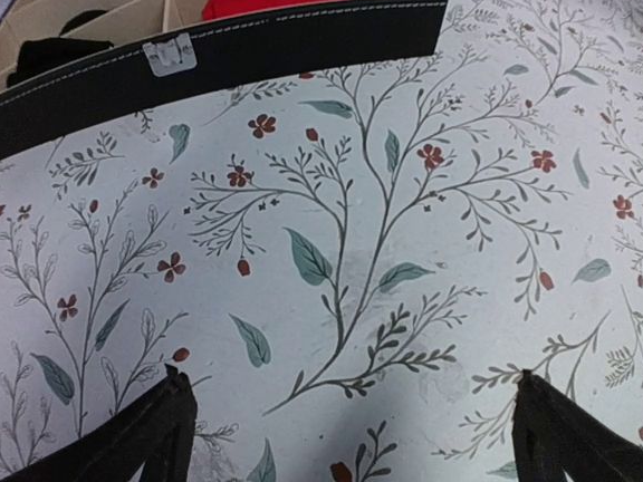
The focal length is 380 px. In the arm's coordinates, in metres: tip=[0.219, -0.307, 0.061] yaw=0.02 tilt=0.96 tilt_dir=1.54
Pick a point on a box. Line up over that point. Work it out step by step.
Box: pixel (170, 57)
Spot straight below the gripper: (342, 403)
Error right in the image ≈ -0.099 m
Error up in the image ≈ 0.159 m
Image right, in the arm's axes = (cos(yaw), sin(yaw)) = (cos(0.02), sin(0.02)) = (1.000, 0.020)
Image up, in the arm's axes = (-sin(yaw), cos(yaw)) = (-0.020, 1.000)
Move = error right × image right + error up × image up = -0.099 × (1.000, 0.020) + 0.159 × (-0.020, 1.000) = (-0.102, 0.157) m
New position = tip + move = (0.219, -0.307) + (-0.102, 0.157) = (0.117, -0.150) m
Distance to move = √((-0.102)² + 0.157²) = 0.187 m
Lined up before moving (within 0.02 m)? 0.187 ≥ 0.02, so no
